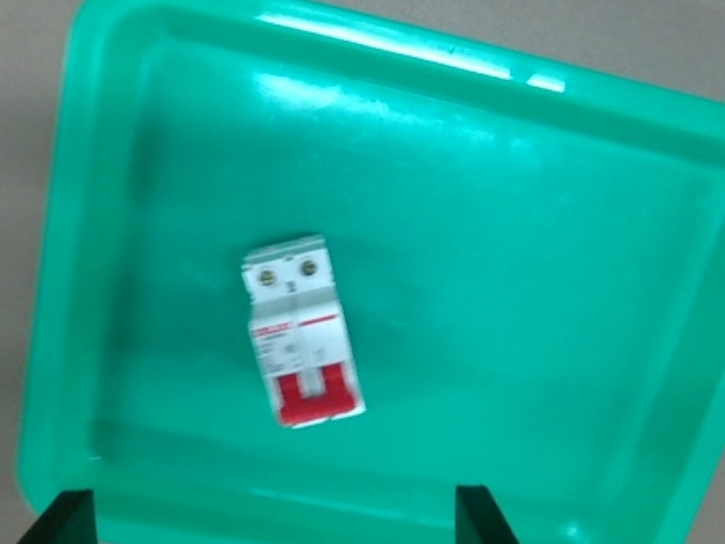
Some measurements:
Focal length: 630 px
Input: Find out if pixel (479,474) is farther than 140 mm from the camera
Output: yes
Input: please estimate depth for the green tray at pixel (85,416)
Reply in plain English. If it isn't there, say "N/A".
Output: The camera is separated from the green tray at pixel (85,416) by 311 mm.
Input: Can you see the breaker?
Output: yes
